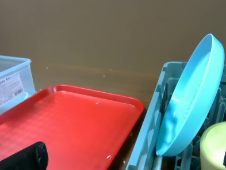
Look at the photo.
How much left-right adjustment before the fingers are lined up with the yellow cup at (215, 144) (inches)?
right: 3
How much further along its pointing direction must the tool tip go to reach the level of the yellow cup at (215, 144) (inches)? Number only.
3
